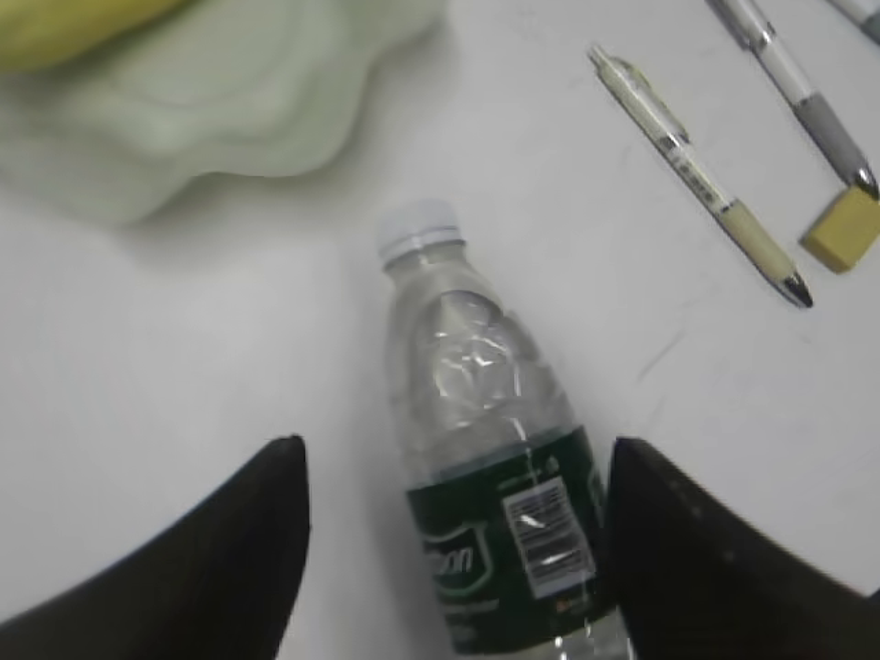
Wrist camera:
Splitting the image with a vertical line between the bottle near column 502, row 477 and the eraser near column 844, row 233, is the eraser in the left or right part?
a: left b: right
b

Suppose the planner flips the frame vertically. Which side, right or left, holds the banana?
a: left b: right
a

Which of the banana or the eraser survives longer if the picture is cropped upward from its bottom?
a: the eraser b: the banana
b

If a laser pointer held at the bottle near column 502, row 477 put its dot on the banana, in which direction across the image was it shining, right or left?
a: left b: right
a

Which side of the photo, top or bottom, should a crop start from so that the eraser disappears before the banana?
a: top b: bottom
b

